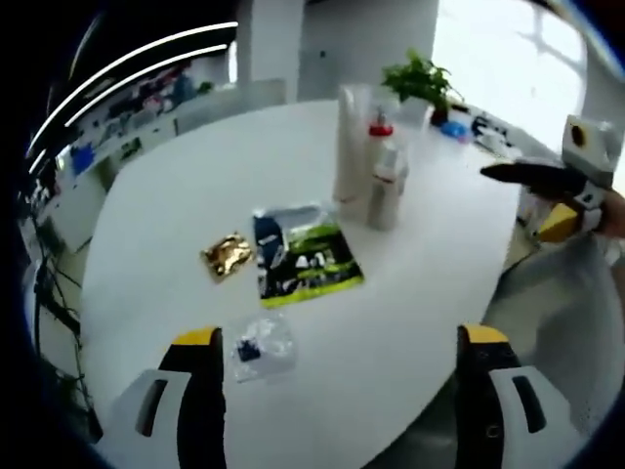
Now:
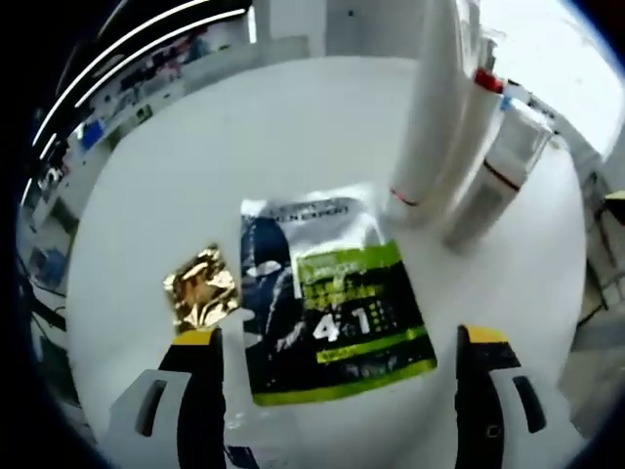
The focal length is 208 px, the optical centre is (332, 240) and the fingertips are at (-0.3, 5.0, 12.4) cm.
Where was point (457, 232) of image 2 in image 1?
[371, 214]
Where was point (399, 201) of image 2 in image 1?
[337, 201]
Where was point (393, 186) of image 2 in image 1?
[334, 193]
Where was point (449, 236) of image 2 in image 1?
[367, 218]
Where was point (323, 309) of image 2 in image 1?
[300, 255]
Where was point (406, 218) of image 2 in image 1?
[342, 210]
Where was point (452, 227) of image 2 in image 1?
[367, 213]
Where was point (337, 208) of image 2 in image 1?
[306, 210]
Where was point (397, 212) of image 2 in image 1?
[338, 207]
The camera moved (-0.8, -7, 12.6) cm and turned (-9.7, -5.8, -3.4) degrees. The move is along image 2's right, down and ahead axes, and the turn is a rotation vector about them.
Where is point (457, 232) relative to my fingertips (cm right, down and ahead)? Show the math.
In image 1: (371, 214)
Lens distortion: too large to triangulate
Depth by eye: about 13.1 cm
Right of the camera: about 9.0 cm
Down from the camera: about -0.6 cm
Offset = (right, down, depth) - fingertips = (9.0, -0.6, 13.1) - (-0.3, 5.0, 12.4) = (9.3, -5.6, 0.7) cm
Would closing now pinch that exact spot? no
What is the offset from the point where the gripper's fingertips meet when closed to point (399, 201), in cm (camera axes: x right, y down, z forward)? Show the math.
In image 1: (337, 201)
Lens distortion: small
Corrected for the turn = (337, 201) rotated by (9.7, 5.8, 3.4) degrees = (363, 164)
Disparity in y = 164 - 201 = -37 px
Pixels from centre = 164 - 240 = -76 px
Depth = (focal length * move down - pixels from centre * move ahead) / disparity = (208 * (-7) - (-76) * 12.6) / (-37) = (-1456 - (-957.6)) / (-37) = -498.4 / (-37) = 13.5 cm
Right of the camera: about 4.6 cm
Down from the camera: about -2.7 cm
Offset = (right, down, depth) - fingertips = (4.6, -2.7, 13.5) - (-0.3, 5.0, 12.4) = (4.9, -7.7, 1.1) cm
Would closing now pinch that exact spot? no
